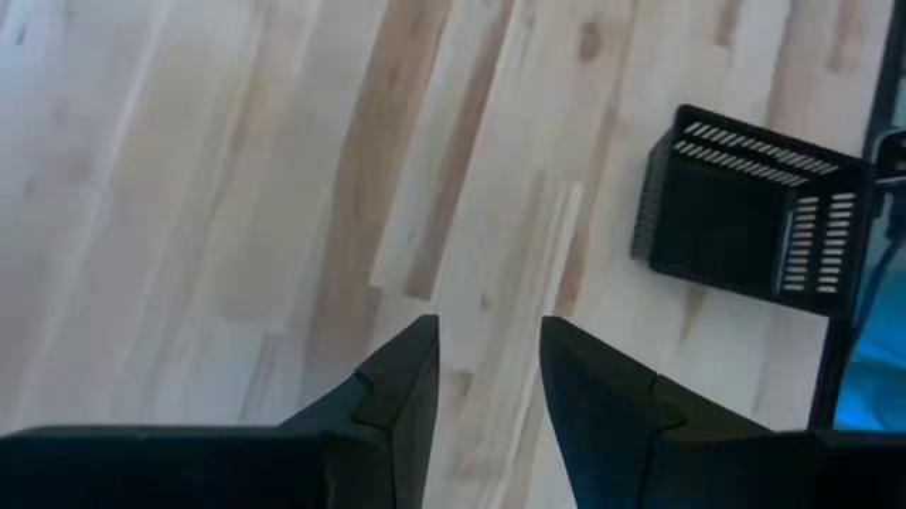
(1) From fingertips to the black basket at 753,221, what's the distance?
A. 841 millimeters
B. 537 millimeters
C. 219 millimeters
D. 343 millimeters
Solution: D.
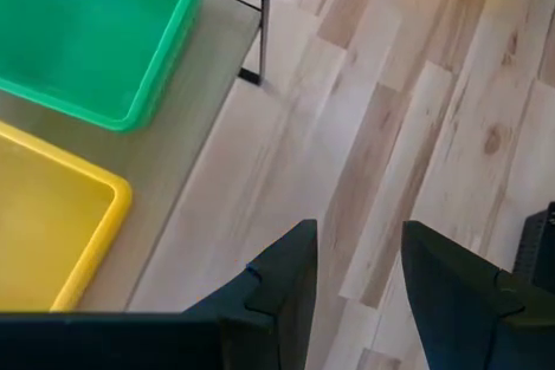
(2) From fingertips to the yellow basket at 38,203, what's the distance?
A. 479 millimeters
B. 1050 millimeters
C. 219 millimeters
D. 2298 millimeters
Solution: C.
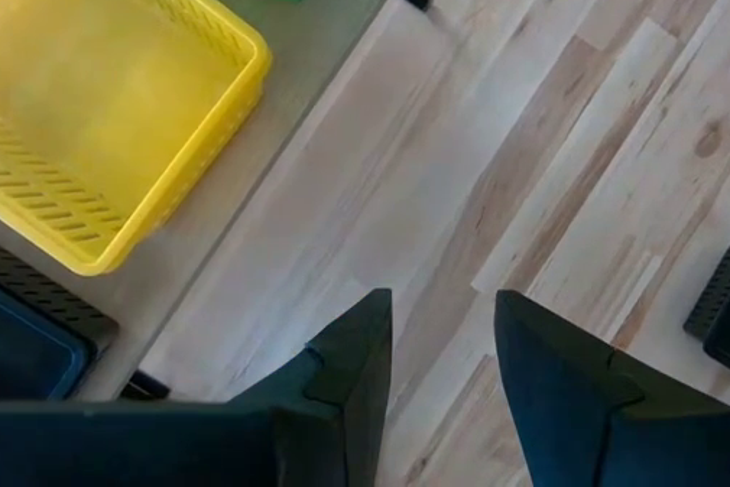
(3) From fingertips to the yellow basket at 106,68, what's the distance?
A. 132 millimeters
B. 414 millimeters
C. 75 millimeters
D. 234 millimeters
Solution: D.
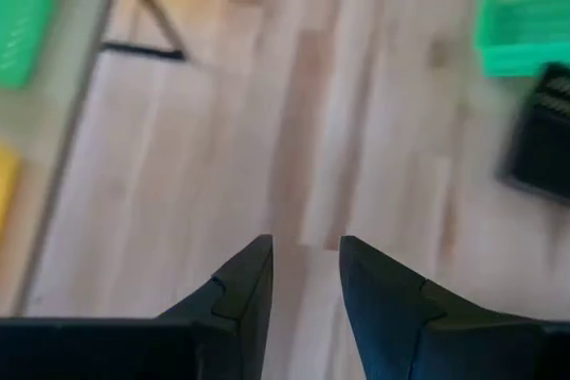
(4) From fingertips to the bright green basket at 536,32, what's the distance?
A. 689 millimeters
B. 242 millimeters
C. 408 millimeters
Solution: C.
